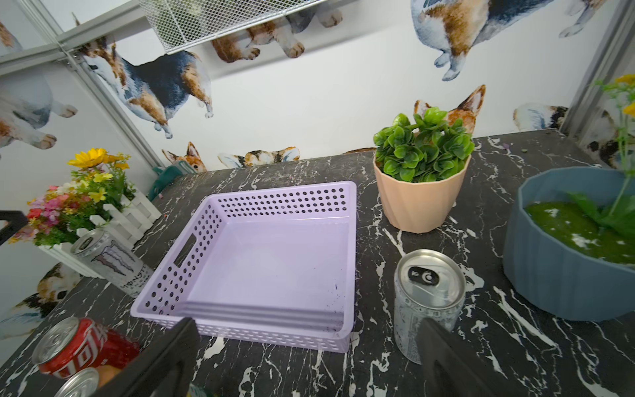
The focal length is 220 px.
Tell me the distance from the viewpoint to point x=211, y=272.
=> That's 46.2cm.
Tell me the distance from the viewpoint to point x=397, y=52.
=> That's 49.2cm.
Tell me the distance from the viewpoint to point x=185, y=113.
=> That's 71.0cm.
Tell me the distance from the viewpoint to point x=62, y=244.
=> That's 48.3cm.
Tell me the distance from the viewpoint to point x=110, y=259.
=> That's 40.5cm.
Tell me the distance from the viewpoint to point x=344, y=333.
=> That's 24.1cm.
